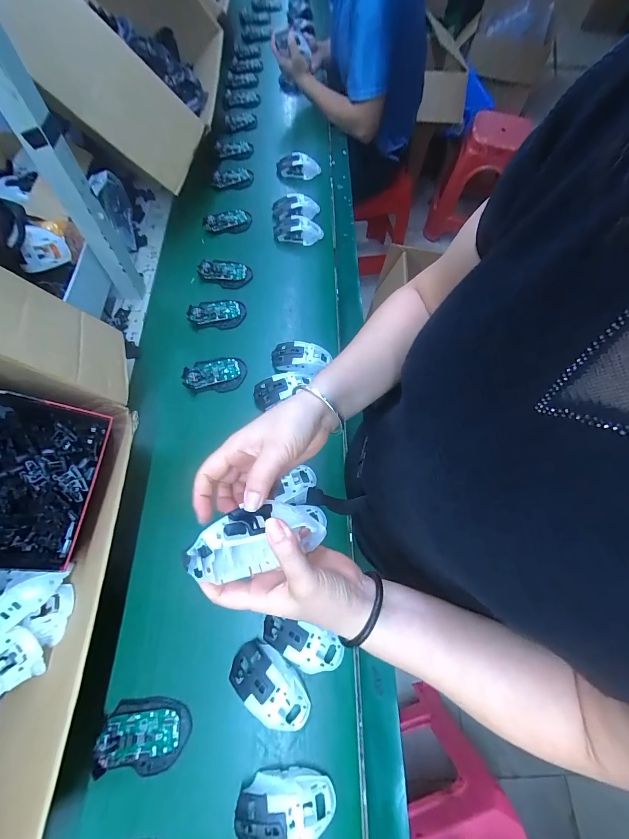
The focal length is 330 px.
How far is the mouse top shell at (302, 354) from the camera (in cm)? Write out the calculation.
Endpoints: (271, 358), (331, 354)
Real size ≈ 11.6 cm
Size in the image = √((331 - 271)² + (358 - 354)²) = 60 px
Distance = focal length · real size / size in the image = 330 · 11.6 / 60 = 63.8 cm
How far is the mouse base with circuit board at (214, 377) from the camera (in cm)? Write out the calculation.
Endpoints: (181, 377), (246, 373)
Real size ≈ 12.4 cm
Size in the image = √((246 - 181)² + (377 - 373)²) = 65 px
Distance = focal length · real size / size in the image = 330 · 12.4 / 65 = 63.0 cm
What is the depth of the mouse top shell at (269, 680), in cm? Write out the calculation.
Endpoints: (235, 654), (305, 723)
Real size ≈ 13.0 cm
Size in the image = √((305 - 235)² + (723 - 654)²) = 98 px
Distance = focal length · real size / size in the image = 330 · 13.0 / 98 = 43.8 cm
